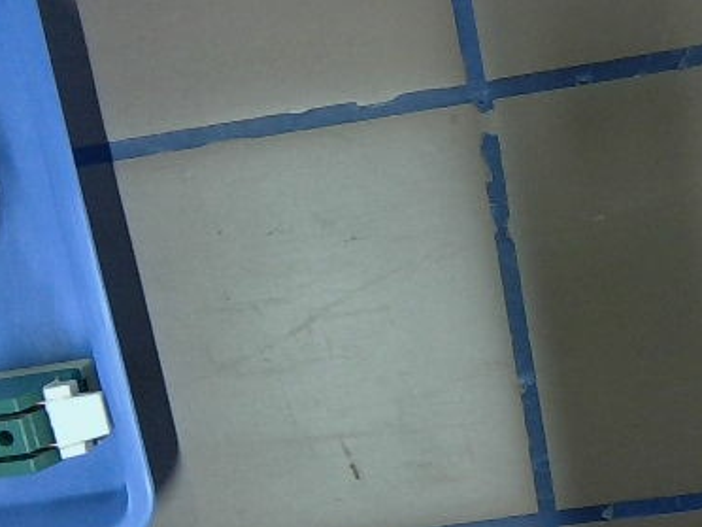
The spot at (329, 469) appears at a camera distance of 493 millimetres.
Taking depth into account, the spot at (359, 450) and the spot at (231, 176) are 165 millimetres apart.
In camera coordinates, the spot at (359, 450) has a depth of 489 millimetres.
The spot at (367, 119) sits 448 millimetres from the camera.
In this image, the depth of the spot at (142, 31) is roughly 454 millimetres.
